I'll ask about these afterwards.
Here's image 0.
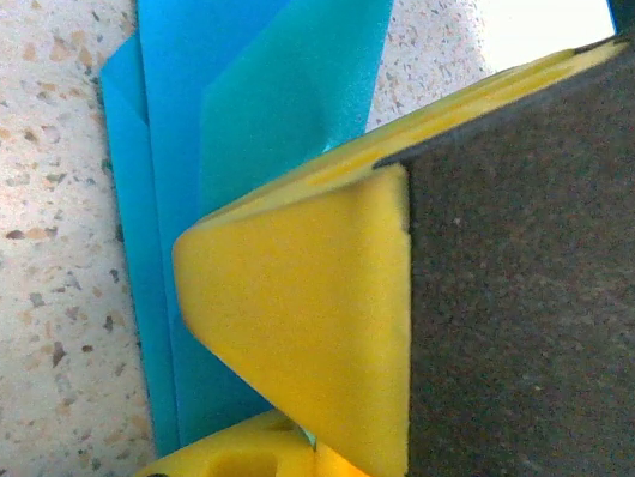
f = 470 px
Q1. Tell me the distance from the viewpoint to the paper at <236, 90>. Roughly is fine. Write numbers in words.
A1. Ten centimetres

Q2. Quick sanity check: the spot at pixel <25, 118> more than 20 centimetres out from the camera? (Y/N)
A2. N

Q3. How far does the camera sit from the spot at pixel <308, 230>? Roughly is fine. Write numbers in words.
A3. Five centimetres

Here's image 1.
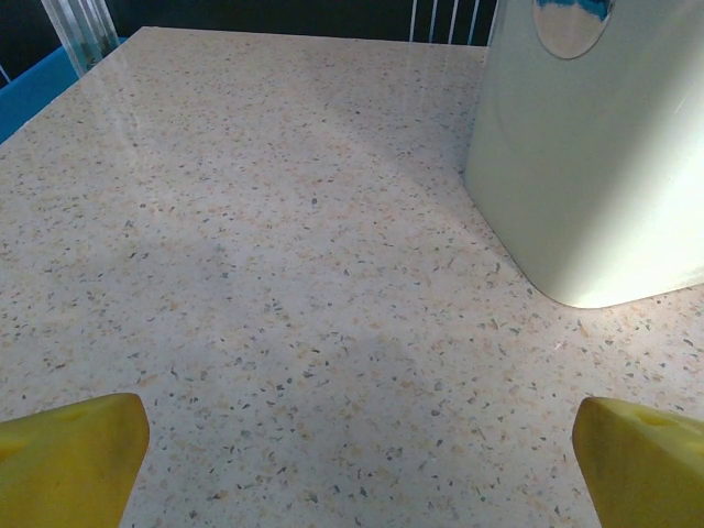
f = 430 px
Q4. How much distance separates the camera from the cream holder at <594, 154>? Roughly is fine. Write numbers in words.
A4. Sixteen centimetres

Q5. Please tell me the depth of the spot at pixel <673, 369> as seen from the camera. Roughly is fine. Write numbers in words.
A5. Eighteen centimetres

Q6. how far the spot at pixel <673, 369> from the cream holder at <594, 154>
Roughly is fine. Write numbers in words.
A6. Ten centimetres

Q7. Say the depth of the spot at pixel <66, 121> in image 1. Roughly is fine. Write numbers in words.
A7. Thirty-one centimetres

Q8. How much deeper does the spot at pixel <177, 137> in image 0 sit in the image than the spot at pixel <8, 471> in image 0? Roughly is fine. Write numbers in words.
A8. Three centimetres

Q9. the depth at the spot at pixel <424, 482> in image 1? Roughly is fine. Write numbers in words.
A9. Fifteen centimetres

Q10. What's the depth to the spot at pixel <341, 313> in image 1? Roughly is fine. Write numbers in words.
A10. Twenty centimetres

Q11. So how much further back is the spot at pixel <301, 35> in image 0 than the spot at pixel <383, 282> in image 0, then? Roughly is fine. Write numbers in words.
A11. Seven centimetres

